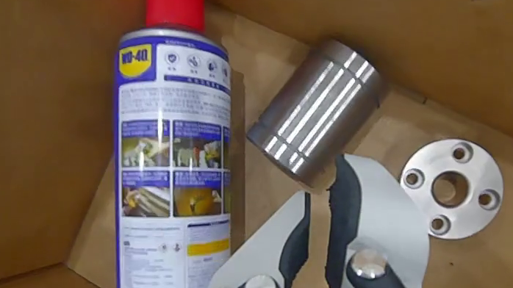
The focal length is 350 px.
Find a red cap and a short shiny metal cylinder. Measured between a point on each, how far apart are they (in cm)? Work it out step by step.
Red cap: pixel (176, 4), depth ≈ 19.4 cm
Short shiny metal cylinder: pixel (317, 117), depth ≈ 18.3 cm
Gap in the image plane ≈ 10.3 cm
Depth gap = 19.4 − 18.3 = 1.1 cm
Distance = √(gap in the image plane² + depth gap²) = √(10.3² + 1.1²) = 10.4 cm
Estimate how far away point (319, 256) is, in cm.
23.2
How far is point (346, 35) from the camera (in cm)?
17.9
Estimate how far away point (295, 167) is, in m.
0.189
